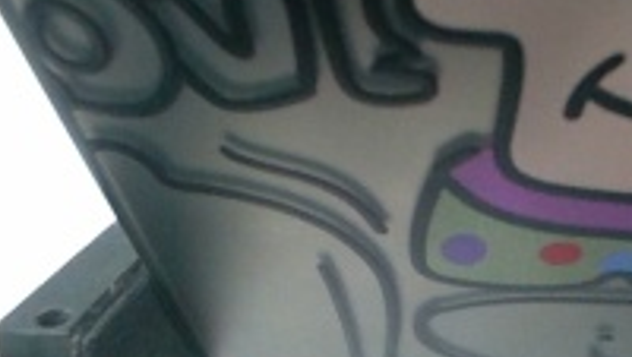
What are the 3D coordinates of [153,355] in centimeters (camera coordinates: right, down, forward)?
(-1.7, 1.9, 7.7)

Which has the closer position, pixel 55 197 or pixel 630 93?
pixel 630 93

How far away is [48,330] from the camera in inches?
2.61

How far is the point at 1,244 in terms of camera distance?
19.1 centimetres

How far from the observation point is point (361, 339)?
0.231ft

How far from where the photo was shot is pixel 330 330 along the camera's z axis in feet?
0.230

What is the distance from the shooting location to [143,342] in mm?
75

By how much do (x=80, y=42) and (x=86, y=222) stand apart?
0.490ft

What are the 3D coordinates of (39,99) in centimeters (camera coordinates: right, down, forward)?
(-7.5, -2.2, 20.4)

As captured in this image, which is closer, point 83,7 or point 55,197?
point 83,7

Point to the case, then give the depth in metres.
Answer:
[393,143], 0.047 metres

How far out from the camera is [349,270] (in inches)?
2.40

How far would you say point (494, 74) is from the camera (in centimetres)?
4.1

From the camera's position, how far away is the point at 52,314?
69mm

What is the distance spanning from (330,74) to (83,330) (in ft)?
0.125

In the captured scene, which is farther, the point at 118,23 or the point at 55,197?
the point at 55,197

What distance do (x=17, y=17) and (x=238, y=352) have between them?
44 mm

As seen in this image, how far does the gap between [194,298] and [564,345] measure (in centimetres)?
3.7
